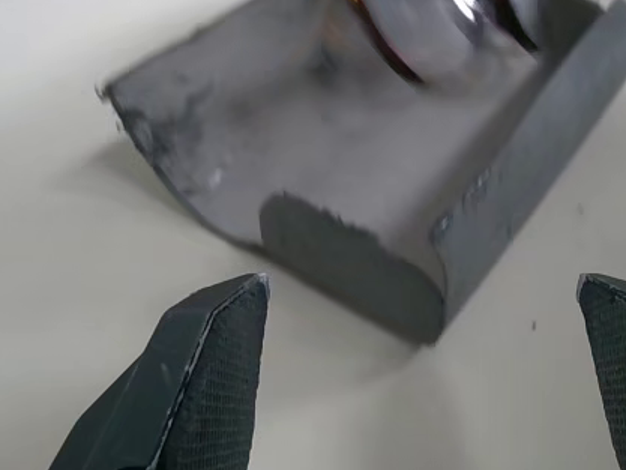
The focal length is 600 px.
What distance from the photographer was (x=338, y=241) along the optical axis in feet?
0.45

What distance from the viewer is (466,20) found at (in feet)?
0.58

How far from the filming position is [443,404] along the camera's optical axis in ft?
0.42

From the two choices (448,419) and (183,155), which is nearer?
(448,419)

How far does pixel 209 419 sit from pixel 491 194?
9.8 cm

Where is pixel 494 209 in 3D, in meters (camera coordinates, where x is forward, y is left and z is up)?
(0.147, -0.046, 0.006)

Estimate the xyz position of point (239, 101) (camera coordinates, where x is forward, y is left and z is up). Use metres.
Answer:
(0.198, 0.024, 0.044)

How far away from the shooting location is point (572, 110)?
175 mm

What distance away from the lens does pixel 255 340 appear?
0.10m

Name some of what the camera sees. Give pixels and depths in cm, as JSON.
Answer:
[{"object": "grey hinged spectacle case", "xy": [383, 203], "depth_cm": 17.5}]

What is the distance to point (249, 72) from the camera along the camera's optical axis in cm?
19.7

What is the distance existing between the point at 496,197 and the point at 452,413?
5.5 centimetres

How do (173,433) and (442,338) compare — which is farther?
(442,338)

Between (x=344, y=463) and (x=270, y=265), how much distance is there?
0.06 m

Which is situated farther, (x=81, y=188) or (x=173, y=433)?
(x=81, y=188)

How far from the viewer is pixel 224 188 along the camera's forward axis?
18.0cm

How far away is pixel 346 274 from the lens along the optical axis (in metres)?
0.14
